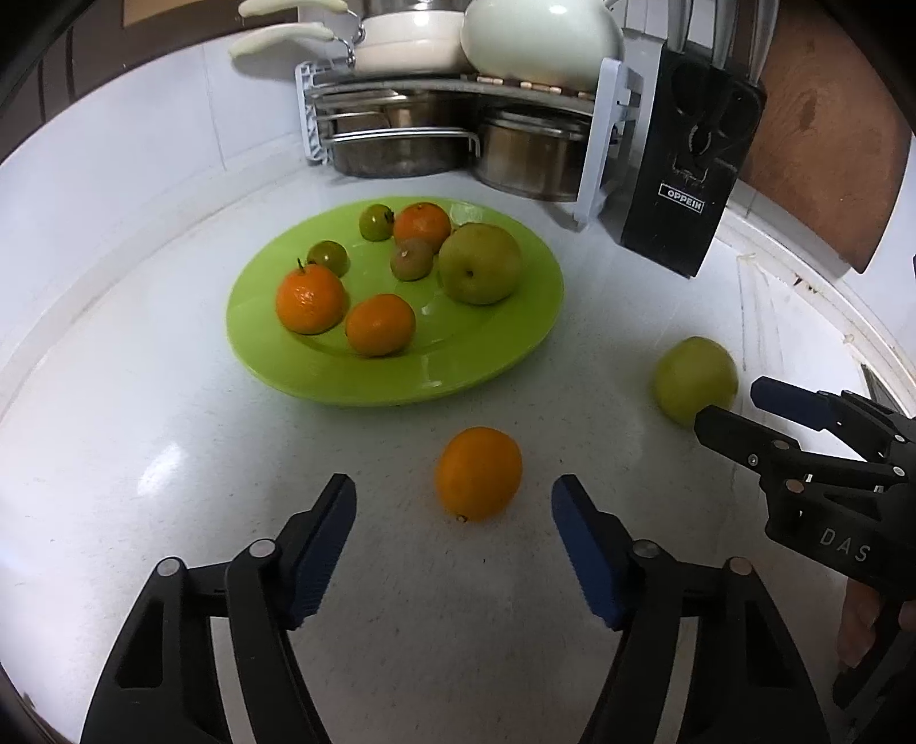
Can I get the width of the orange near (478, 471) (cm)? 3.1 cm wide.
Checking: how far is the green fruit near (698, 375) from my camera right now (cm)? Somewhere near 14.4 cm.
Find the depth of the orange near (478, 471). In cm, please. Roughly 12.3 cm from the viewpoint.
whats closer to the camera the green plate or the black knife block Going with the green plate.
